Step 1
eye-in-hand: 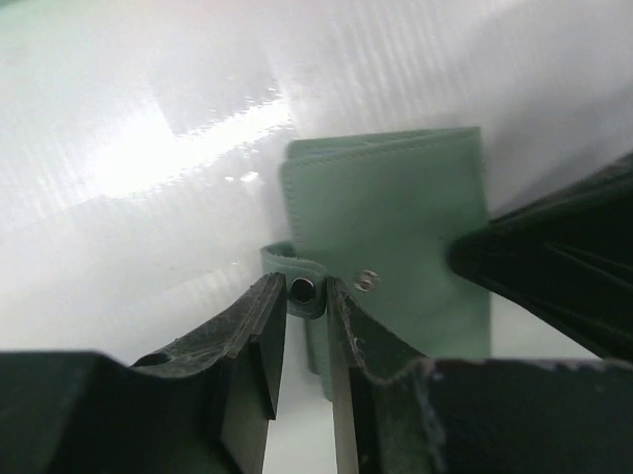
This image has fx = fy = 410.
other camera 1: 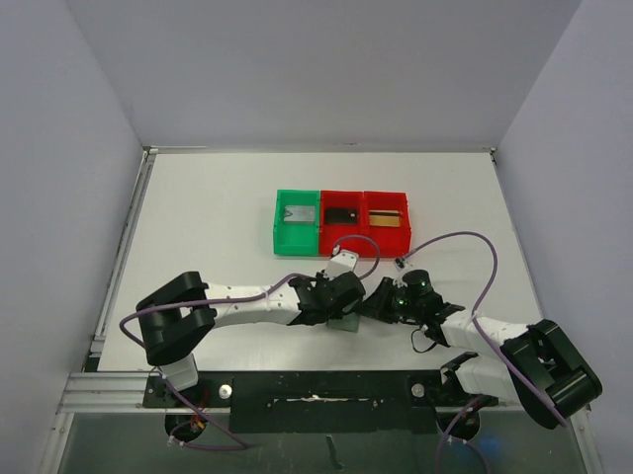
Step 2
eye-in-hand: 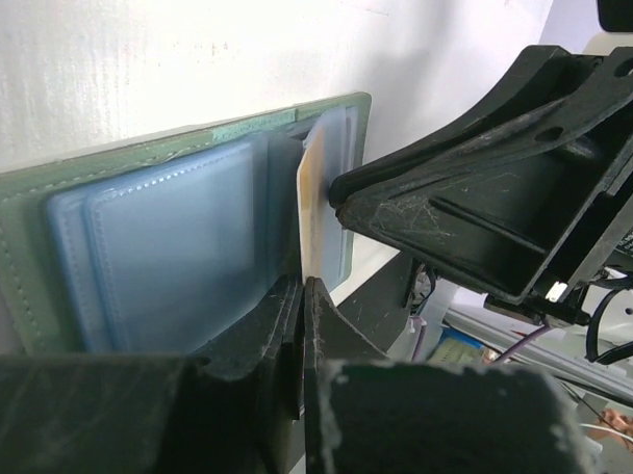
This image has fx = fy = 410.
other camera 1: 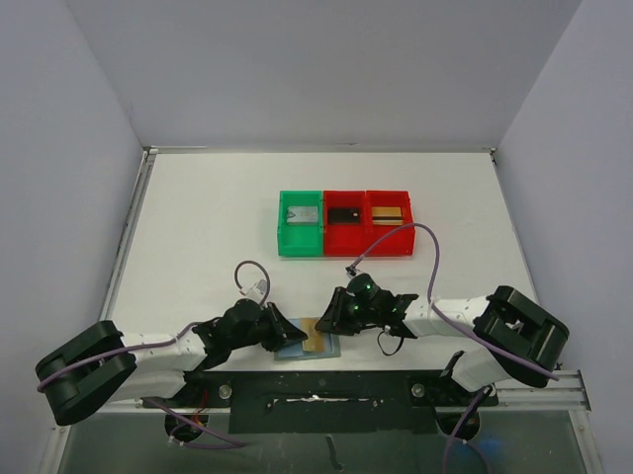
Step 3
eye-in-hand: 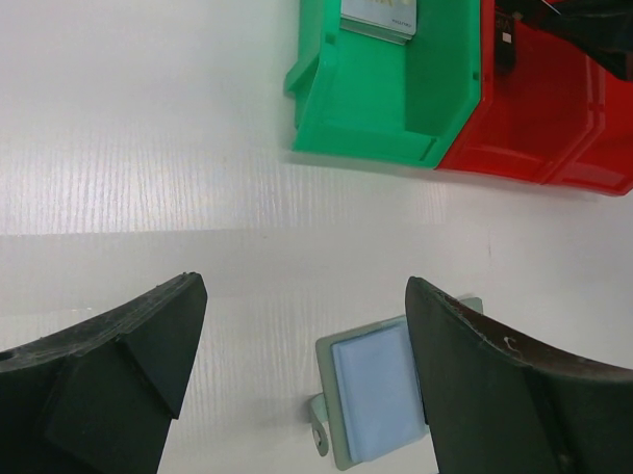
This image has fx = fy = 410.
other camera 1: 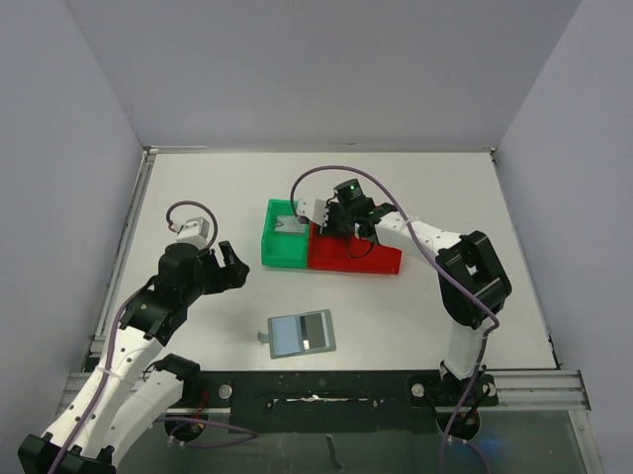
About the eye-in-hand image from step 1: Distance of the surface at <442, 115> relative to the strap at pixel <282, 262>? 0.088 m
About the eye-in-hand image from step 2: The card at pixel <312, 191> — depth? 0.155 m
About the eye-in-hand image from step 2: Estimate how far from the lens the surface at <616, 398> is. 0.672 m
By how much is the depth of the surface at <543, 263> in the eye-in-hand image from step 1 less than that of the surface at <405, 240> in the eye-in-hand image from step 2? 0.038 m
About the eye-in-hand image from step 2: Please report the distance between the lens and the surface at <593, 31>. 0.562 m
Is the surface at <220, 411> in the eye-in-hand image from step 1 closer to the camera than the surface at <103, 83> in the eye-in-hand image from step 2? yes
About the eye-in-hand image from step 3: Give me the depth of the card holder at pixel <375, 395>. 0.323 m
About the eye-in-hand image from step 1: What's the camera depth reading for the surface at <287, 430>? 0.192 m
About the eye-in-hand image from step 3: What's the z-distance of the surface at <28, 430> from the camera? 0.061 m
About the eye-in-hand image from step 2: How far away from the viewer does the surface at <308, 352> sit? 0.079 m
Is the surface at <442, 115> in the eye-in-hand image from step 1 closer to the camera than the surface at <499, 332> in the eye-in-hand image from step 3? no
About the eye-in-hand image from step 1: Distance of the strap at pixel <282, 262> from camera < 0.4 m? yes
